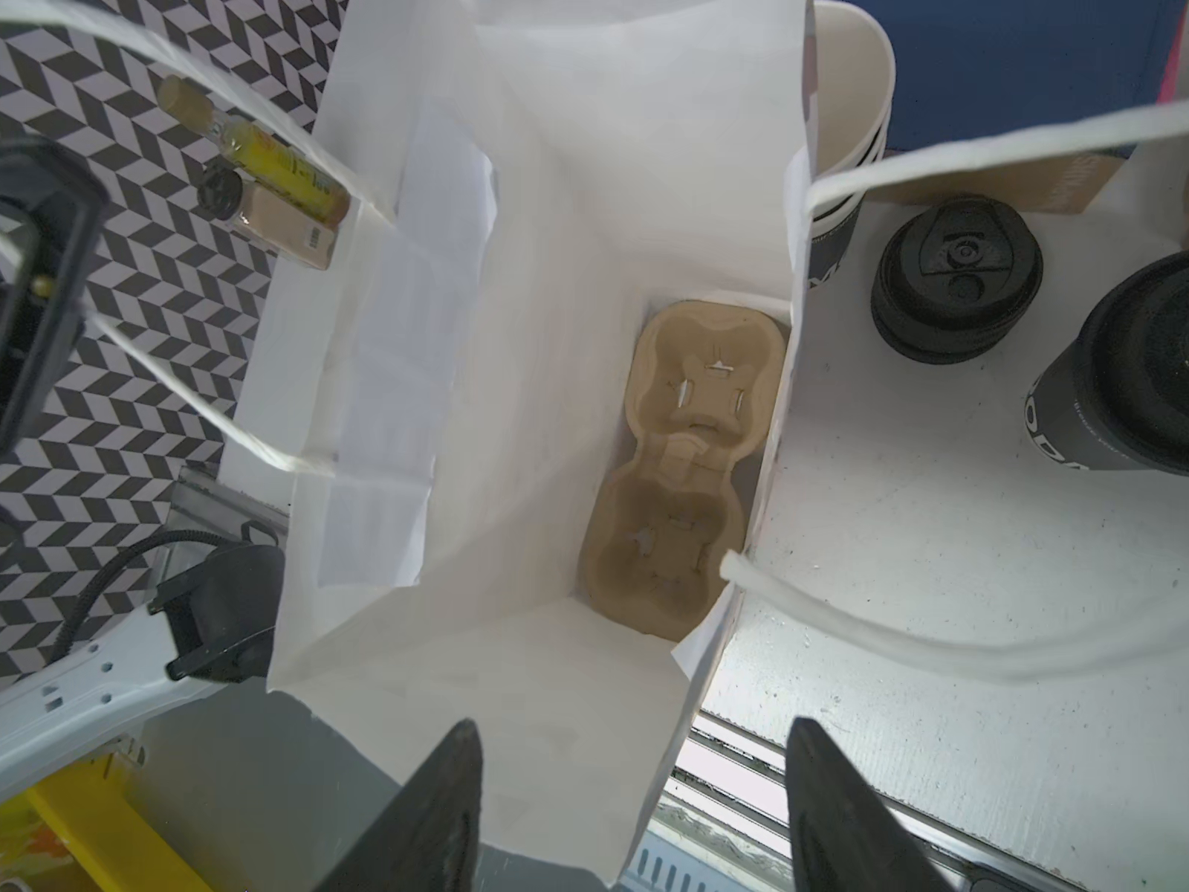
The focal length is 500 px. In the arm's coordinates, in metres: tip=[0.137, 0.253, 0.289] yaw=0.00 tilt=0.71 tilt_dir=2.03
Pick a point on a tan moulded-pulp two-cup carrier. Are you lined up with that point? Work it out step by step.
Tan moulded-pulp two-cup carrier: pixel (692, 464)
Spot straight below the gripper: (740, 596)
Error right in the image ≈ -0.025 m
Error up in the image ≈ 0.084 m
Image right, in the arm's axes = (cos(yaw), sin(yaw)) = (cos(0.00), sin(0.00)) = (1.000, 0.000)
Image up, in the arm's axes = (-sin(yaw), cos(yaw)) = (0.000, 1.000)
Move = error right * image right + error up * image up = -0.025 * (1.000, 0.000) + 0.084 * (0.000, 1.000) = (-0.025, 0.084) m
New position = tip + move = (0.137, 0.253) + (-0.025, 0.084) = (0.112, 0.337) m
Length of the move = sqrt((-0.025)^2 + 0.084^2) = 0.088 m
Lined up (within 0.02 m)? 0.088 >= 0.02, so no
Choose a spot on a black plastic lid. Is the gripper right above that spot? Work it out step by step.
Black plastic lid: pixel (1166, 372)
Spot straight below the gripper: (740, 596)
Error right in the image ≈ 0.177 m
Error up in the image ≈ 0.099 m
Image right, in the arm's axes = (cos(yaw), sin(yaw)) = (cos(0.00), sin(0.00)) = (1.000, 0.000)
Image up, in the arm's axes = (-sin(yaw), cos(yaw)) = (0.000, 1.000)
Move = error right * image right + error up * image up = 0.177 * (1.000, 0.000) + 0.099 * (0.000, 1.000) = (0.177, 0.099) m
New position = tip + move = (0.137, 0.253) + (0.177, 0.099) = (0.314, 0.352) m
Length of the move = sqrt(0.177^2 + 0.099^2) = 0.203 m
Lined up (within 0.02 m)? 0.203 >= 0.02, so no
